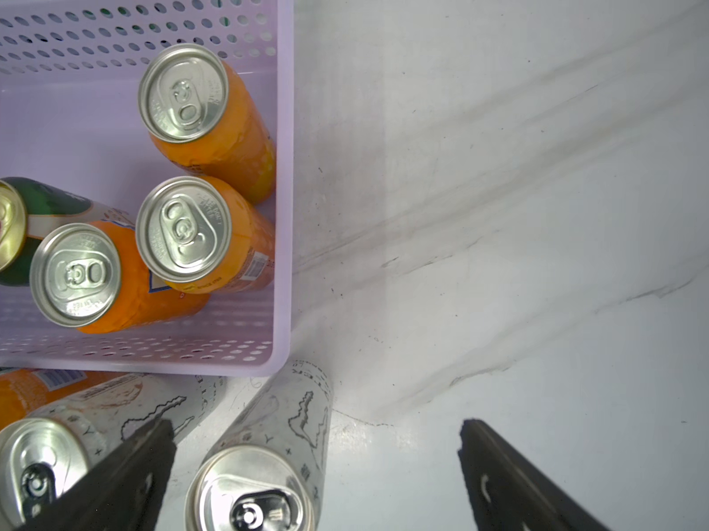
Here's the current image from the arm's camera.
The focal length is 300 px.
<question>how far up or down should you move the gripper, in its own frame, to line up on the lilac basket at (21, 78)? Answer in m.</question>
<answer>0.112 m up</answer>
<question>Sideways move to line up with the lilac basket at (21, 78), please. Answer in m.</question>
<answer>0.299 m left</answer>
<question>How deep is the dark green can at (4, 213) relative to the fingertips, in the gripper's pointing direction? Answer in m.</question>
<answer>approximately 0.104 m</answer>
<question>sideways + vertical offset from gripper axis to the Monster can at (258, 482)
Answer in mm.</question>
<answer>25 mm left; 41 mm down</answer>
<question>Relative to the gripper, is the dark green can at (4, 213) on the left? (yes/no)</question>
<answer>yes</answer>
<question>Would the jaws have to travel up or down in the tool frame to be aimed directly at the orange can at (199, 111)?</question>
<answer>up</answer>
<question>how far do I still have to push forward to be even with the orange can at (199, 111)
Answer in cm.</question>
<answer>approximately 12.1 cm</answer>
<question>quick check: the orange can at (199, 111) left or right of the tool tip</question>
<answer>left</answer>
